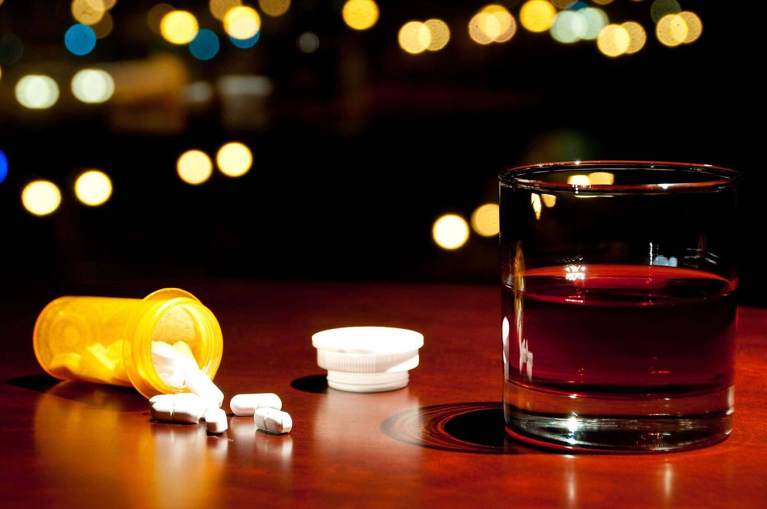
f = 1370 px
1. Tell me the actual length of the white oblong tablet located at <254, 403>. Answer in millimetres. Digits only.
18
2. Please report the distance between the lens and the glass of dark red liquid located at <619, 304>. Answer in millimetres. Digits only.
434
3. would the white pill located at <177, 408> be more than 20 mm across
Yes or no?
No.
4. Tell me the width of the pill bottle located at <124, 337> in the real world. Answer in millimetres. Digits only.
34
5. Any idea how wide the white oblong tablet located at <254, 403> is (millimetres)? Digits only.
7
6. Depth to the white bottle cap, please. Answer in millimetres. Digits only.
515
7. To grasp the glass of dark red liquid located at <619, 304>, what opening width is needed (millimetres)? Digits only.
74
8. I'm curious how long the pill bottle located at <124, 337> is. Answer in millimetres. Digits only.
72
